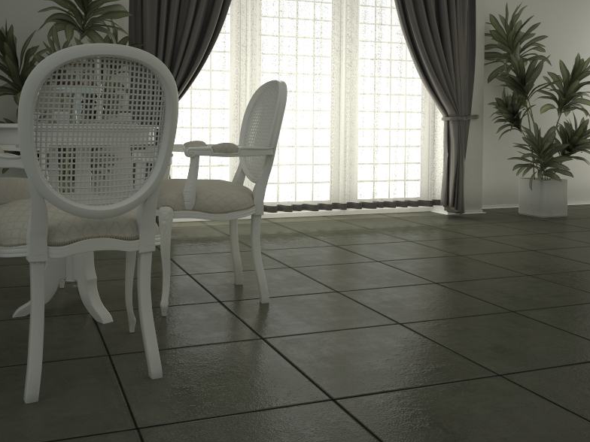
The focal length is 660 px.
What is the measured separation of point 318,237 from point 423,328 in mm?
2297

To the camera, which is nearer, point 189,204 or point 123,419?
point 123,419

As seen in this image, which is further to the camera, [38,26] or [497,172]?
[497,172]

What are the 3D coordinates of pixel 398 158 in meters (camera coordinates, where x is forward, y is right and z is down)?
(6.27, 0.97, -0.59)

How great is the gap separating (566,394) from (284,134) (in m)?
3.94

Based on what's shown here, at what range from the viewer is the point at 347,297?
3.31 metres

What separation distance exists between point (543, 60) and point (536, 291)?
3.38 metres

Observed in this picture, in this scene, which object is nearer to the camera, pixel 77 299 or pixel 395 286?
pixel 77 299

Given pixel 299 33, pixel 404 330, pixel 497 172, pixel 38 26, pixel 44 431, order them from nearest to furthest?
pixel 44 431 → pixel 404 330 → pixel 38 26 → pixel 299 33 → pixel 497 172

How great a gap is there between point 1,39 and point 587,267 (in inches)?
160

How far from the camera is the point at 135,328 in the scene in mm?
2742

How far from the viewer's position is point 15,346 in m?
2.48

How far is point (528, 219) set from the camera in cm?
631

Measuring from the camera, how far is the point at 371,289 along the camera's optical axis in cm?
347

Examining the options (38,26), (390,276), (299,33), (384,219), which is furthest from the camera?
(384,219)

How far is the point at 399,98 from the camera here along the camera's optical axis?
609 cm

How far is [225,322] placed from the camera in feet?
9.36

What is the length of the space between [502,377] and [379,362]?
0.40 m

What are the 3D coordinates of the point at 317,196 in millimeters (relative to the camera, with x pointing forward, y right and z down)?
(5884, 195, -218)

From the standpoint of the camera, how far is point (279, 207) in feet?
19.3

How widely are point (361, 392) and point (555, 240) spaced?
3.44 metres

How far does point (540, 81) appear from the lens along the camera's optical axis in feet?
23.6

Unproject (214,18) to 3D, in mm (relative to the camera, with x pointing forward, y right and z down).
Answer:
(5138, -637, -1612)
